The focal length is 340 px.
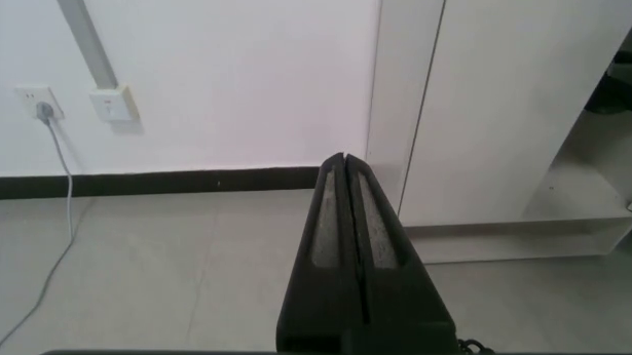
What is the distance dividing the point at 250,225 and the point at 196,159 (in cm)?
17.2

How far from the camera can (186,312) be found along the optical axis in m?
0.542

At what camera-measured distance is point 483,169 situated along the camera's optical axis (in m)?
0.470

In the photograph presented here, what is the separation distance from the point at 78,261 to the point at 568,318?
870 millimetres

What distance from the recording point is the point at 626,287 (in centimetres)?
60.0

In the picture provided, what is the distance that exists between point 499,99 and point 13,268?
2.732 ft

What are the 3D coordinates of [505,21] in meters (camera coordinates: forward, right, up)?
(0.339, 0.193, 0.161)

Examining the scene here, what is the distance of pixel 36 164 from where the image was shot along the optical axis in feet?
2.147

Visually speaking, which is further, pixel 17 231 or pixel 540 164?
pixel 17 231

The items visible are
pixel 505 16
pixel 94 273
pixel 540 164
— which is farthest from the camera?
pixel 94 273

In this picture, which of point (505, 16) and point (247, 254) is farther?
point (247, 254)

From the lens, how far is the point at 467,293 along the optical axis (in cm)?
58.3

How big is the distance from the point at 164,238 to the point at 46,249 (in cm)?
21.7

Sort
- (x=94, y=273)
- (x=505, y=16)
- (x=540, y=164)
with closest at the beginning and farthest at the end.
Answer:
1. (x=505, y=16)
2. (x=540, y=164)
3. (x=94, y=273)

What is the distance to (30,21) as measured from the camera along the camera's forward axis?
508 millimetres

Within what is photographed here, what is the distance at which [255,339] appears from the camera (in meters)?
0.513

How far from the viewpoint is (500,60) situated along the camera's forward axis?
0.365m

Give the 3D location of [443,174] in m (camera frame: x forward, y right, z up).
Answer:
(0.469, 0.178, 0.004)

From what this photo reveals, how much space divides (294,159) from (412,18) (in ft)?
1.220

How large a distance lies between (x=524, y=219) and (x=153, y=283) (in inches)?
25.22

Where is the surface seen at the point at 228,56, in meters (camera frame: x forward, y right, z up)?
(0.562, -0.148, 0.204)

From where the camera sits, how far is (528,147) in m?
0.449

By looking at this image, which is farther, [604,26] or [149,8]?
[149,8]
